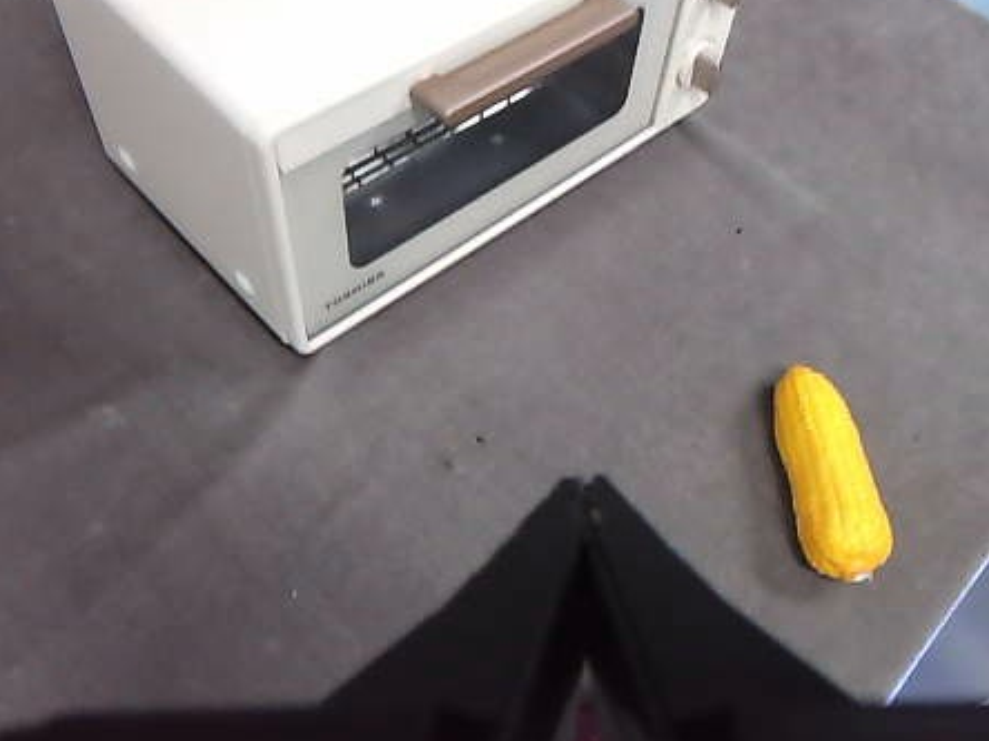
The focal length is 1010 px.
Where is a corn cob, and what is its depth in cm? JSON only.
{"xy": [829, 470], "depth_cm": 55.4}
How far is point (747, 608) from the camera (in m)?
0.542
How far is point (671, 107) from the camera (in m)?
0.708
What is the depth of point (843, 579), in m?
0.556
